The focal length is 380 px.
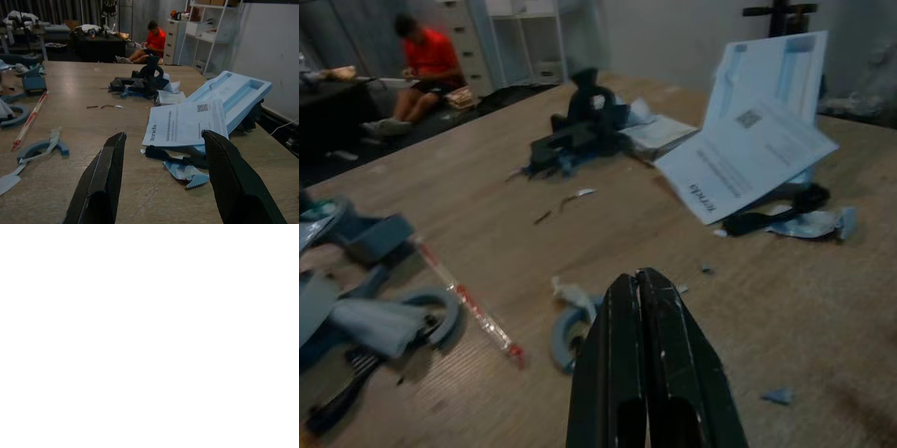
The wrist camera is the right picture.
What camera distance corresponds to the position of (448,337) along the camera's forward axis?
28.4 centimetres

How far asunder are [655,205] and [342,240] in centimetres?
30.3

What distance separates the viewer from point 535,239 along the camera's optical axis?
361 millimetres

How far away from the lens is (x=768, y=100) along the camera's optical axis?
0.386 metres

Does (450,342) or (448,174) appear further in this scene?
(448,174)

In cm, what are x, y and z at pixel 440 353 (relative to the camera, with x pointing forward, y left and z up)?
(27.4, 11.6, -9.4)

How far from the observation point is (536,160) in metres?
0.433

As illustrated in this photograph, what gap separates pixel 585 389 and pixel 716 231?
0.934ft

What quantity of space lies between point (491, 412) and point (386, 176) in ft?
1.326

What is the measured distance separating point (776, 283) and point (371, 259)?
0.344 m

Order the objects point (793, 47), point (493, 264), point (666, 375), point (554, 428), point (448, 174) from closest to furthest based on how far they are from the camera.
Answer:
1. point (666, 375)
2. point (554, 428)
3. point (493, 264)
4. point (793, 47)
5. point (448, 174)

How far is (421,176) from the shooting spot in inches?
19.72

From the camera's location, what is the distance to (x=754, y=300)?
27.1cm

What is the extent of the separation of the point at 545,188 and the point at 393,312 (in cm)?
20.6

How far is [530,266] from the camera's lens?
0.332 metres

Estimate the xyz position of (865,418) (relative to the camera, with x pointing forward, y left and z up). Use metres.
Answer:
(0.202, -0.140, -0.104)

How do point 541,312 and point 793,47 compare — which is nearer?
point 541,312

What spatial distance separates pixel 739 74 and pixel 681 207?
17.6cm

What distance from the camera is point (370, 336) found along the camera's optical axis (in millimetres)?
270

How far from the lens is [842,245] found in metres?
0.302

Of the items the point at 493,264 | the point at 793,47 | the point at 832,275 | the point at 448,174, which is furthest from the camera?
the point at 448,174

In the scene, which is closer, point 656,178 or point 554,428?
point 554,428

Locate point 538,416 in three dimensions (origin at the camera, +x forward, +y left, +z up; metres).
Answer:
(0.227, 0.037, -0.116)
